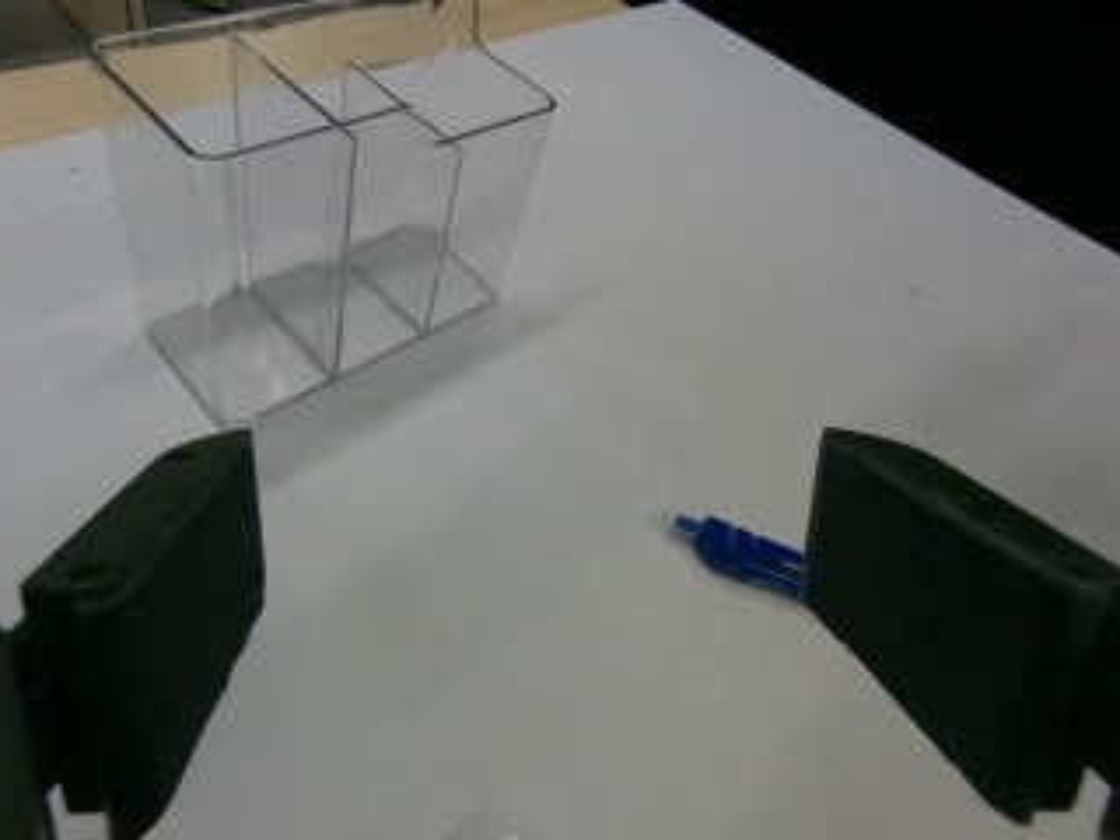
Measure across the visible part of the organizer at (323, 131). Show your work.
Physical size: about 13.0 cm
Opposite edges: (131, 238), (534, 168)
Size in the image = sqrt((534 - 131)^2 + (238 - 168)^2) = 409 px
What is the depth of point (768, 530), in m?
0.26
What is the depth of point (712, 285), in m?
0.35
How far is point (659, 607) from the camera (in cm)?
23.5
